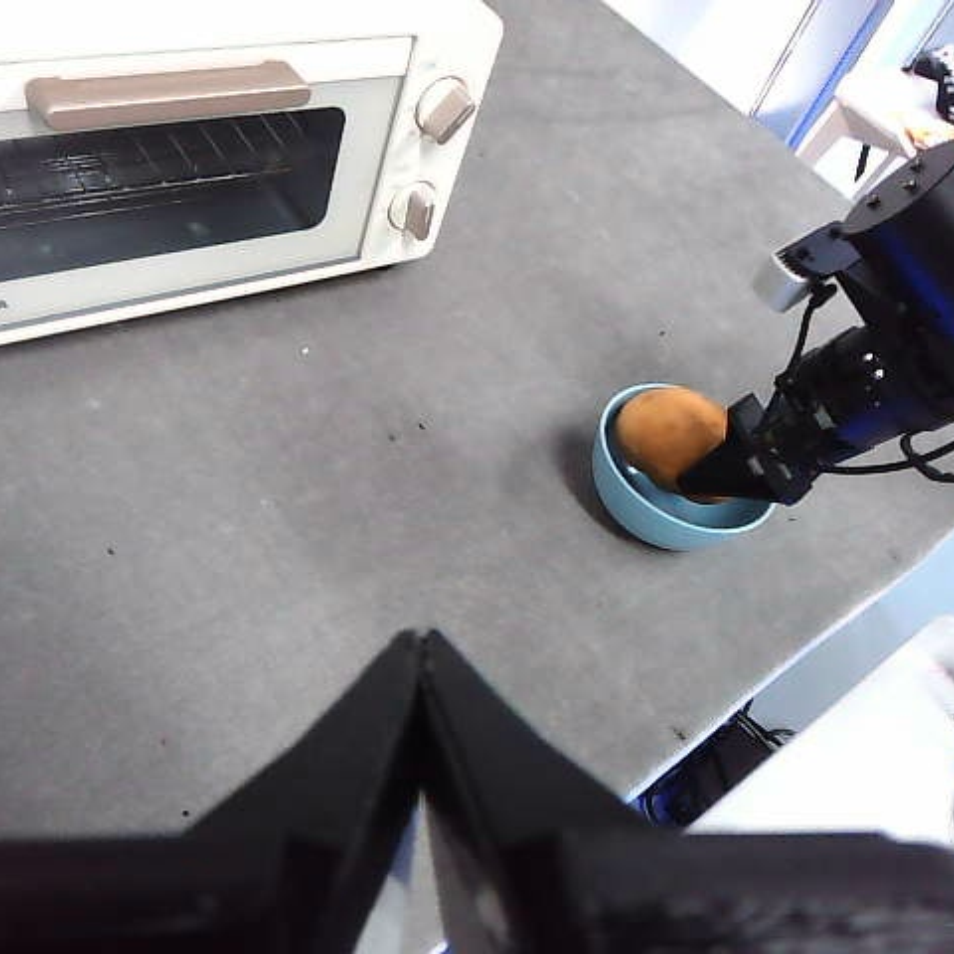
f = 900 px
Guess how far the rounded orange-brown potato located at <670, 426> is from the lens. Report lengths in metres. The camera is 0.55 metres from the rounded orange-brown potato located at <670, 426>.
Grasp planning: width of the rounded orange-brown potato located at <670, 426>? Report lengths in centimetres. My estimate is 6 centimetres.
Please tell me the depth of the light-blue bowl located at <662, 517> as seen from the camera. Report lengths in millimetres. It's roughly 550 millimetres from the lens.
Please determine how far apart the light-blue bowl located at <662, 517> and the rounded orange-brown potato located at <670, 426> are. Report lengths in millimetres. About 56 millimetres apart.
